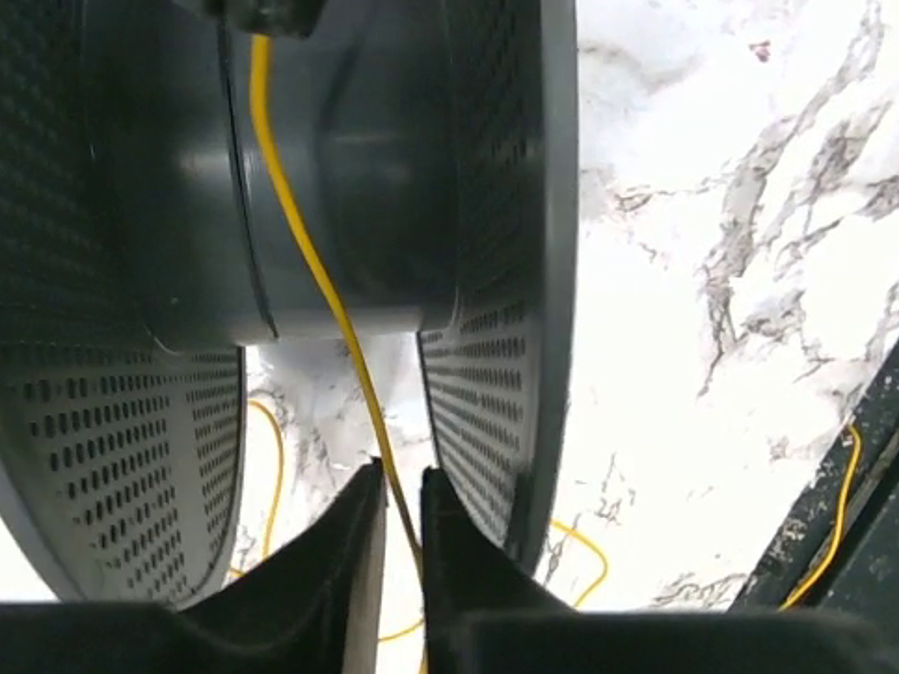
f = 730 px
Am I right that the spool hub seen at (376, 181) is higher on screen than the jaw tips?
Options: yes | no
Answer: yes
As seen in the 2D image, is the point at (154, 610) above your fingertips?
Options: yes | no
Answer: no
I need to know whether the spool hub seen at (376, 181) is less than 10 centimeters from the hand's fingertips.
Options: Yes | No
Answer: Yes
